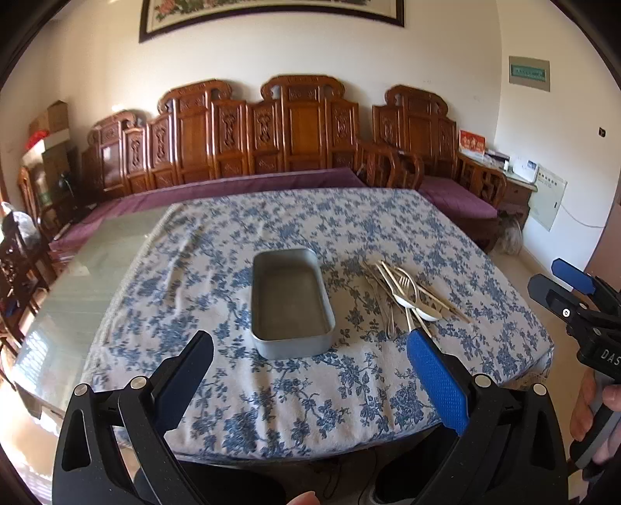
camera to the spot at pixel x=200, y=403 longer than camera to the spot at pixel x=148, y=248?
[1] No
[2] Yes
[1]
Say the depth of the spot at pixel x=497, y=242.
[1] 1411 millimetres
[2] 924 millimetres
[1]
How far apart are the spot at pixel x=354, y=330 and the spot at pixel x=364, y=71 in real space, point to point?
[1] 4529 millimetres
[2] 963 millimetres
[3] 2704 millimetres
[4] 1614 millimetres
[4]
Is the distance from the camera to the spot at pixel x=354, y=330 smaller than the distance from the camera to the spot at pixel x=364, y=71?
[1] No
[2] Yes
[2]
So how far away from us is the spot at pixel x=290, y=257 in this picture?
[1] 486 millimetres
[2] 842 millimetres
[1]
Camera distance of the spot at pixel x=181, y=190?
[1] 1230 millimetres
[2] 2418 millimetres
[1]
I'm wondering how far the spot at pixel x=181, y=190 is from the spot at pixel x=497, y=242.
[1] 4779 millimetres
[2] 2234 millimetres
[2]
